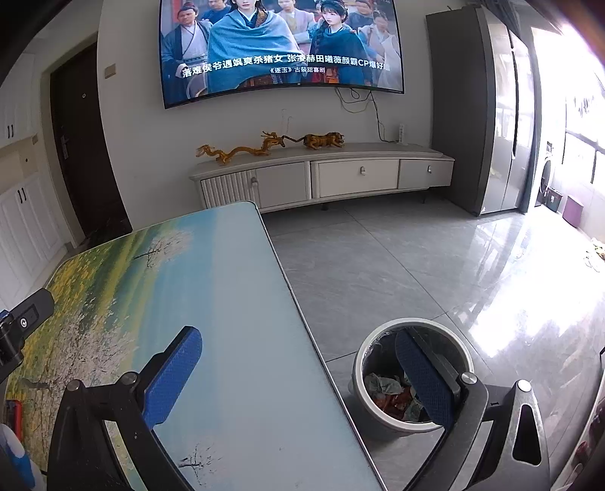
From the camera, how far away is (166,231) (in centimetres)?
42.4

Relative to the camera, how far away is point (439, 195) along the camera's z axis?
5.535 ft

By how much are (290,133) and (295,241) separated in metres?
0.70

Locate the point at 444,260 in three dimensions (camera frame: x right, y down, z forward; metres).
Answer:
(0.738, -0.017, 1.019)

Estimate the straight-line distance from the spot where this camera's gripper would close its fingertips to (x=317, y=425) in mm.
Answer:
91

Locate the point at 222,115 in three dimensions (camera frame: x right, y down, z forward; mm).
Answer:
(-444, -856, 1098)

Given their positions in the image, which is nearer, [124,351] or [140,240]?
[124,351]

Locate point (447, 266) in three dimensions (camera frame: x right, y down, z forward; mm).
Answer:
(733, 15, 981)

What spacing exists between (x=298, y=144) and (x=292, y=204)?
0.41 meters

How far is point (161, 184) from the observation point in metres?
1.23

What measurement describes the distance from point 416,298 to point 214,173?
109.0 centimetres

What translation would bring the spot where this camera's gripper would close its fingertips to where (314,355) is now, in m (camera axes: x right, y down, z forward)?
(0.012, 0.047, 0.071)

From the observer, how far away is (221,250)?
0.35 metres

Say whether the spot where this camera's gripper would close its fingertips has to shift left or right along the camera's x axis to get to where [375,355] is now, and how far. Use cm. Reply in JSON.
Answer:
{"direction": "right", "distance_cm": 16.3}

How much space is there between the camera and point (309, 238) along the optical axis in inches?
48.30

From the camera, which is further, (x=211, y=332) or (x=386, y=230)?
(x=386, y=230)

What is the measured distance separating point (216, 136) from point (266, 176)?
438mm

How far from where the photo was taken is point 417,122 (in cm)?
144.8

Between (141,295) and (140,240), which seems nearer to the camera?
(141,295)

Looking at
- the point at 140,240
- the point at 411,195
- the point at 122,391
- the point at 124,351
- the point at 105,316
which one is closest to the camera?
the point at 122,391

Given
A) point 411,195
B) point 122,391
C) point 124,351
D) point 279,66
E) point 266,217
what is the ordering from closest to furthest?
point 122,391 → point 124,351 → point 279,66 → point 266,217 → point 411,195

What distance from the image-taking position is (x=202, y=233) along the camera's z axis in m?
0.40

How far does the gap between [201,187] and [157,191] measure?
1.488ft

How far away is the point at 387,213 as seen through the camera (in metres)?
1.42

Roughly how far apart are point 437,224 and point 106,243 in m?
1.62

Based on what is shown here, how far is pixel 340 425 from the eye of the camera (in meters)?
0.14

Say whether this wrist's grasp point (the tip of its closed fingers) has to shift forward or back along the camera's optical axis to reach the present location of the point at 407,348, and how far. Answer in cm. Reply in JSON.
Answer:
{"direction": "back", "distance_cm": 4.1}
